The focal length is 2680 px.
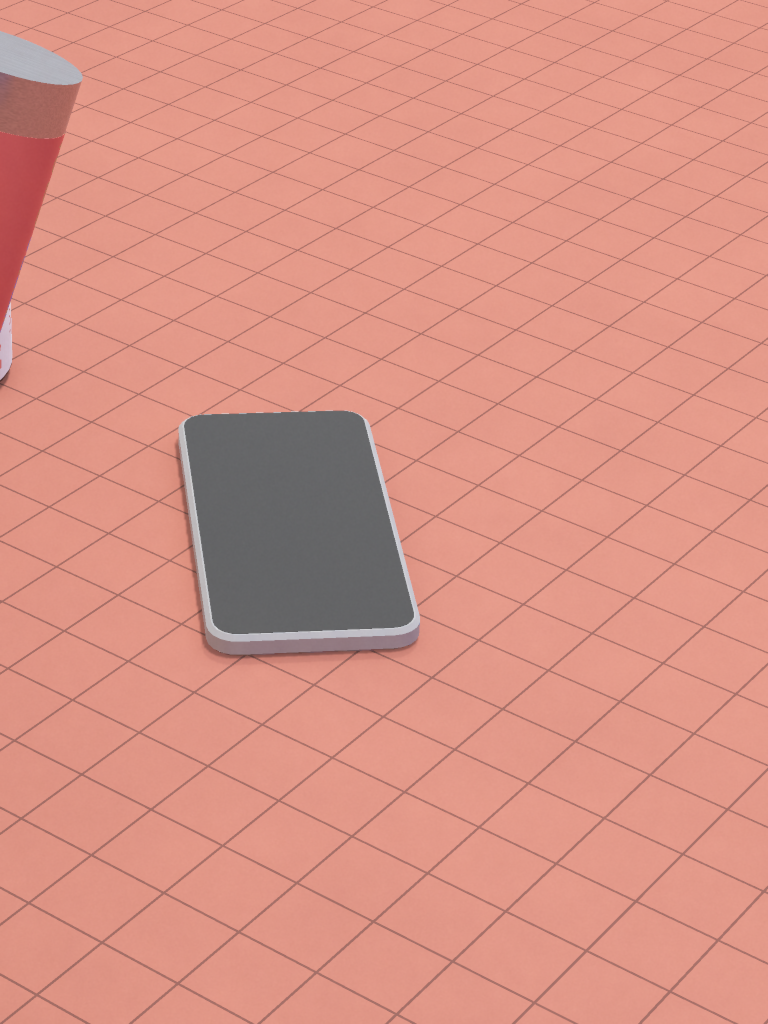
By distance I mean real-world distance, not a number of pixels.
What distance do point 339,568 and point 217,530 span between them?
0.046 meters

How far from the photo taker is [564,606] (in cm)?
87.9

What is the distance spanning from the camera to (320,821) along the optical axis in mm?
778

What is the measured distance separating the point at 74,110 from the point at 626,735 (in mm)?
500

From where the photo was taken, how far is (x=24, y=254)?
2.350ft

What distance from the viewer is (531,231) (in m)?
1.116

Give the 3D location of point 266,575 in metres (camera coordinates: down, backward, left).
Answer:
(0.021, -0.872, 0.038)

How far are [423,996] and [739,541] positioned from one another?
0.259 metres

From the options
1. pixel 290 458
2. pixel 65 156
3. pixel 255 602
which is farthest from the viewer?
pixel 65 156

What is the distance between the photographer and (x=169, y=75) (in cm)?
123.8

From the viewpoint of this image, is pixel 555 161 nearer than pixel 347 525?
No

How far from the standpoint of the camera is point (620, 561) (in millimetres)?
904

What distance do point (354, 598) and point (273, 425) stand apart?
0.369 feet

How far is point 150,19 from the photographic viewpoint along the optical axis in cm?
129.5

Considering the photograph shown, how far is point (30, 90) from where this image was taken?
684 millimetres

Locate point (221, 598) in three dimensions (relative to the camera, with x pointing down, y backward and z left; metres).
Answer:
(0.028, -0.859, 0.052)

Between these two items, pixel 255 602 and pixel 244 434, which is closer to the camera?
pixel 255 602

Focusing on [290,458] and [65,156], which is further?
[65,156]

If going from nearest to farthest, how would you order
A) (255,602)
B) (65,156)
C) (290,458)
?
(255,602) < (290,458) < (65,156)

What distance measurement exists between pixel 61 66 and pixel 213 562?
0.218 m

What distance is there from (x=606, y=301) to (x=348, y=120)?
0.644 feet

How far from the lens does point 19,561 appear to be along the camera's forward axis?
2.910ft

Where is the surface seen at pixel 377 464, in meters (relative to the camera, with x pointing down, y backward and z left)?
(-0.017, -0.935, 0.002)
